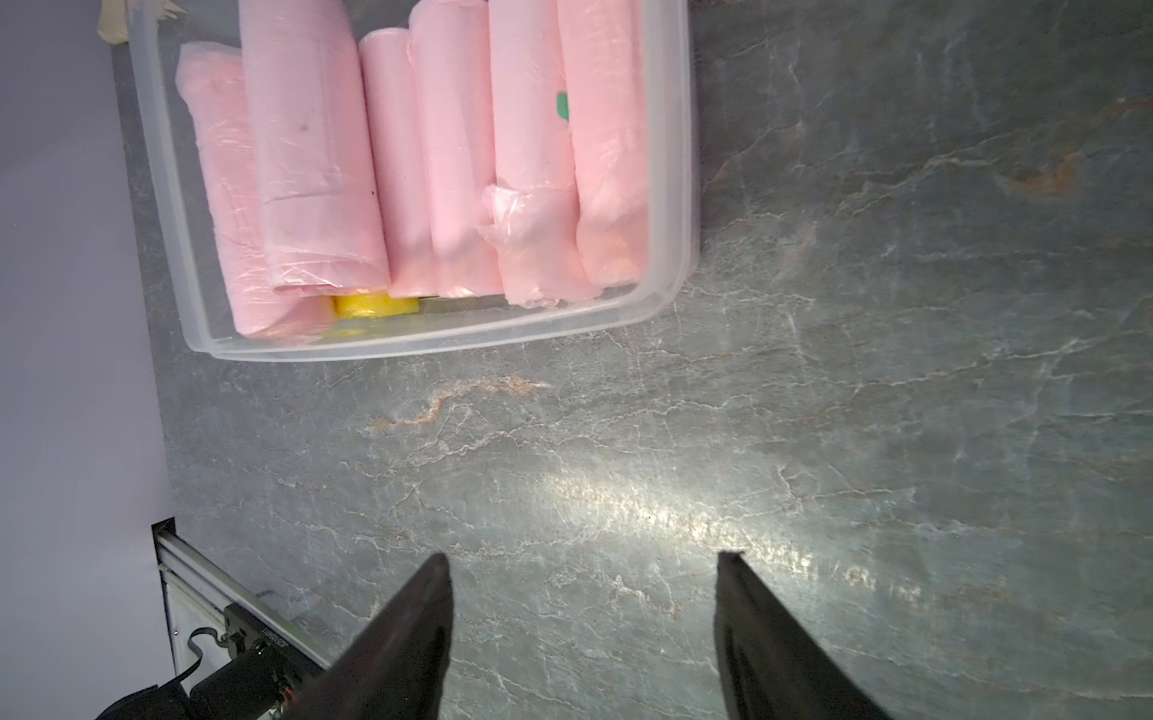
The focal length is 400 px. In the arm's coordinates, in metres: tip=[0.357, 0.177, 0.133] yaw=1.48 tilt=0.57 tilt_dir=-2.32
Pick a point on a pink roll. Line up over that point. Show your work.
Pink roll: at (302, 58)
Going straight down, the gripper lands at: (688, 432)
Error right in the picture ≈ -0.152 m
Error up in the picture ≈ 0.157 m
Picture right, in the arm's axes = (cos(yaw), sin(yaw)) = (cos(1.48), sin(1.48)) = (0.091, 0.996)
Picture up, in the arm's axes = (-sin(yaw), cos(yaw)) = (-0.996, 0.091)
Move = error right × picture right + error up × picture up = -0.152 × (0.091, 0.996) + 0.157 × (-0.996, 0.091) = (-0.170, -0.137) m
New position = tip + move = (0.357, 0.177) + (-0.170, -0.137) = (0.187, 0.040) m
Distance to move = √((-0.170)² + (-0.137)²) = 0.218 m
Lined up before moving (within 0.02 m)? 0.218 ≥ 0.02, so no
